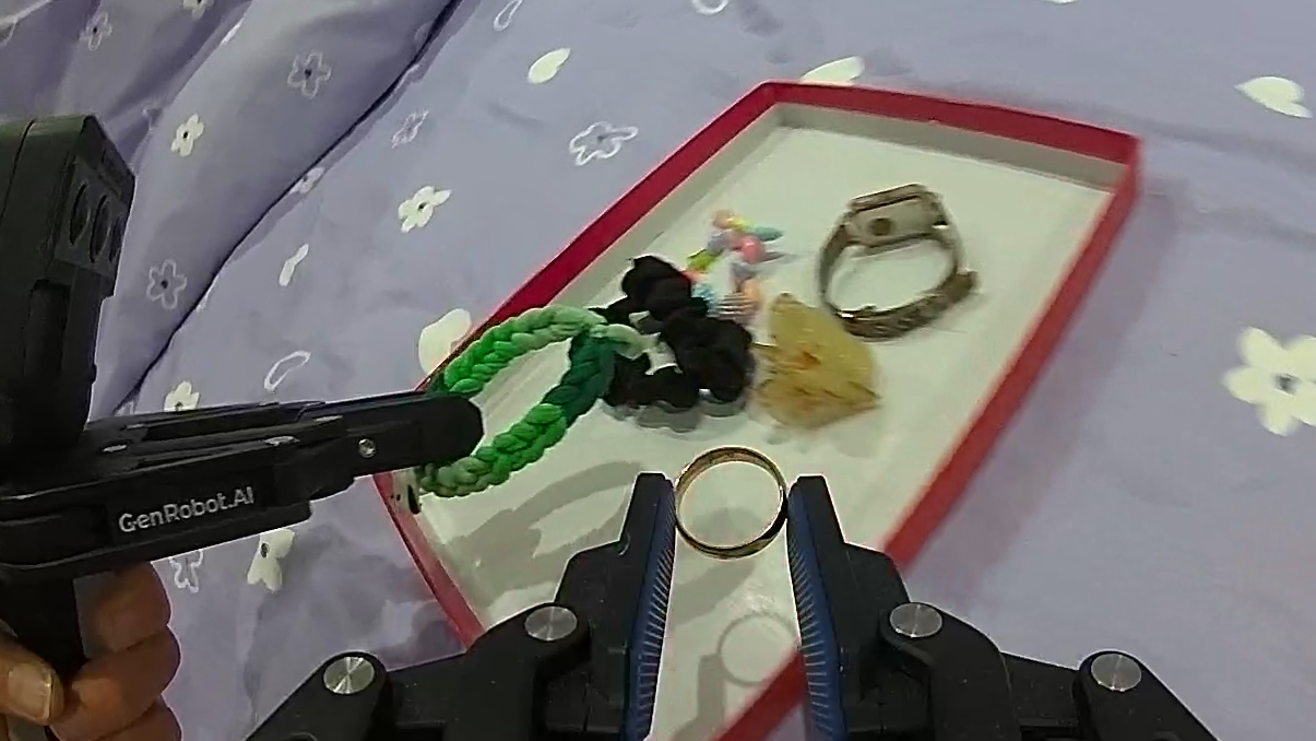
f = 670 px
(1) Is the watch located at (x=888, y=219) down or up from the black scrunchie located at (x=712, y=352) as it appears in the image?
Solution: up
(2) Does the width of the watch located at (x=888, y=219) exceed 10 centimeters? Return a boolean.
Solution: false
